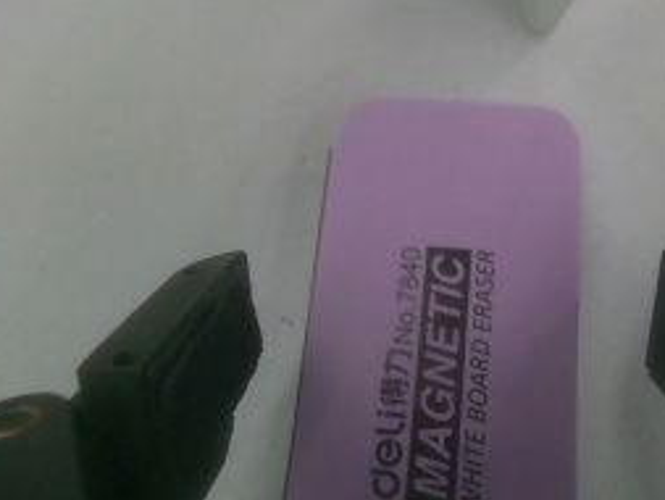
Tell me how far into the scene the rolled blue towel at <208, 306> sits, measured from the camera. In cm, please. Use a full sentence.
No rolled blue towel in view, so I can't say.
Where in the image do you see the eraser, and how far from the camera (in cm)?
<445, 340>, 10.8 centimeters
